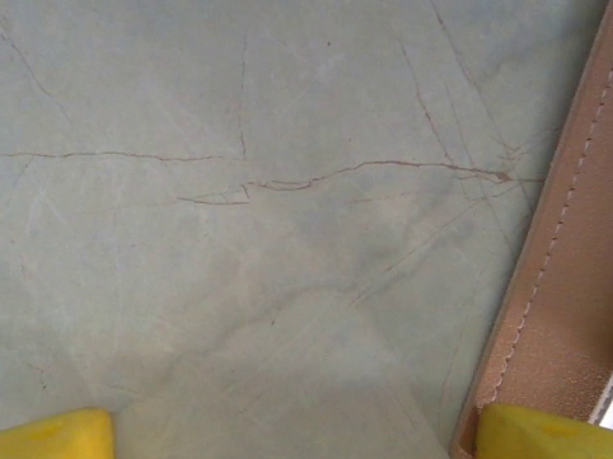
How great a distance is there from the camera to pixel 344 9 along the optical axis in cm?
8.8

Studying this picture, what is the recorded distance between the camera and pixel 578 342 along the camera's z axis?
93mm

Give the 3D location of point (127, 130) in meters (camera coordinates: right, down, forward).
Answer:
(-0.032, -0.017, 0.087)

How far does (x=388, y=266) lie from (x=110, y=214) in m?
0.05

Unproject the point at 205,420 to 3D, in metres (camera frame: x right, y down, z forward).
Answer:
(-0.019, 0.036, 0.092)

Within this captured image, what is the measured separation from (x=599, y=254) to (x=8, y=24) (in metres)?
0.11

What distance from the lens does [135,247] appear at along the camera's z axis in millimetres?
89

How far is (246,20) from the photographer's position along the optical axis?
8.7 centimetres

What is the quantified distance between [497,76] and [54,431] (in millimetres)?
96

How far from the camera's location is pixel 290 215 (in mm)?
90

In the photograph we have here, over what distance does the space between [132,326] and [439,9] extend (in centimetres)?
7.9

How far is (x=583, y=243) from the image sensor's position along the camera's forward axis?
0.09 metres

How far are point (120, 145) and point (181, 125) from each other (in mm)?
11

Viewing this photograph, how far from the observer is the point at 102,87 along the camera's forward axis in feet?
0.28

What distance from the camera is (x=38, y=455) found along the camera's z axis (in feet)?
0.23

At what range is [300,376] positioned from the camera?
0.304ft

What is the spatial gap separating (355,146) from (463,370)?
47 millimetres

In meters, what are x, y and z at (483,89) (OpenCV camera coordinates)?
(0.032, -0.025, 0.090)
